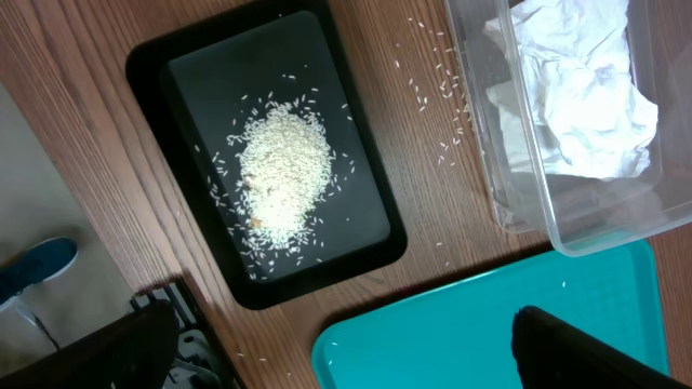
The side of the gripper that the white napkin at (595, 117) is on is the right.
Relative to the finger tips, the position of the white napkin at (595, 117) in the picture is higher.
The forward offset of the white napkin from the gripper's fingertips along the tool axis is 25.7 cm.
